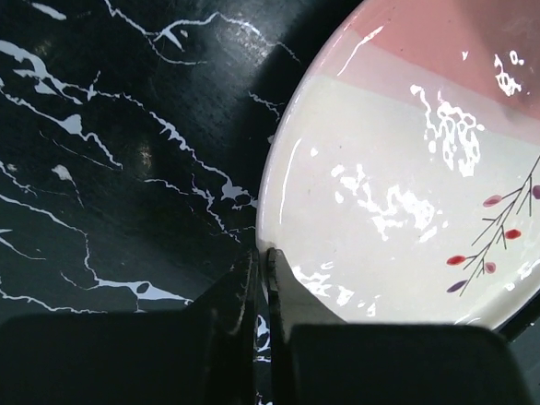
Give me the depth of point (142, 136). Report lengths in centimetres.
About 15.0 centimetres.
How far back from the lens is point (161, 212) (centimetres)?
About 16.5 centimetres.
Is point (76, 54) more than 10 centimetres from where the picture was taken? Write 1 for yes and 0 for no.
1
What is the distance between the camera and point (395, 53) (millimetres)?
About 136 millimetres.
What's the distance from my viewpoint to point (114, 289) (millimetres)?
About 174 millimetres.
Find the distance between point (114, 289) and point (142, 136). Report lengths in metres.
About 0.077 metres.
